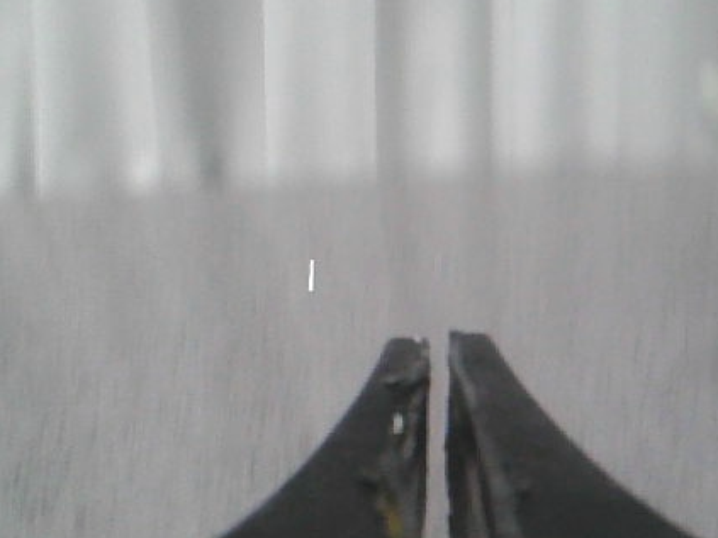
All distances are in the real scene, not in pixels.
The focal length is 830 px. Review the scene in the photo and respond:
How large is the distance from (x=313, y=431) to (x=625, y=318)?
163 millimetres

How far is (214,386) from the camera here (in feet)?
1.21

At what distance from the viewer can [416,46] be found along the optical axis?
647 mm

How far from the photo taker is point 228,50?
655mm

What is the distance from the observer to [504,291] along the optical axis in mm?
434

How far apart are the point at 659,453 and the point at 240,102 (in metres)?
0.47

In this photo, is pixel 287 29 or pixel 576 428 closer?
pixel 576 428

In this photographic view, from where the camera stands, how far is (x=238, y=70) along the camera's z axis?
66.1 cm

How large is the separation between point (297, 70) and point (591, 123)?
9.41 inches

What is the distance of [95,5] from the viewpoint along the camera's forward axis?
64.2 cm

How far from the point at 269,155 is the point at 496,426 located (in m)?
0.61

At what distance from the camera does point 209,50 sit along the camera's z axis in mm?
654

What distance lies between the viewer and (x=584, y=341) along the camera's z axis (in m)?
0.37

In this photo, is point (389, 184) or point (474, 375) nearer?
point (474, 375)

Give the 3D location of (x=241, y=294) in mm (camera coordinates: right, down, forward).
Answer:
(-63, 13, 463)

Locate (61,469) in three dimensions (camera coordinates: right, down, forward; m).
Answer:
(-0.107, 0.072, 0.324)

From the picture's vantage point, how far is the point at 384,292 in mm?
449

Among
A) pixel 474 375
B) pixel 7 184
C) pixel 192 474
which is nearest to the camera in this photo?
pixel 474 375

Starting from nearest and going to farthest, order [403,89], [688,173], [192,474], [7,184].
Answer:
1. [192,474]
2. [688,173]
3. [403,89]
4. [7,184]

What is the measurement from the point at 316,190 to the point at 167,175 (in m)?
0.13

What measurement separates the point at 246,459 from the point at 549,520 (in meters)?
0.26

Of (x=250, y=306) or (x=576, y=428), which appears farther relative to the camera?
(x=250, y=306)

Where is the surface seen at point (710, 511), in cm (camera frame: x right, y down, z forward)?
(11.1, 7.6, 26.5)
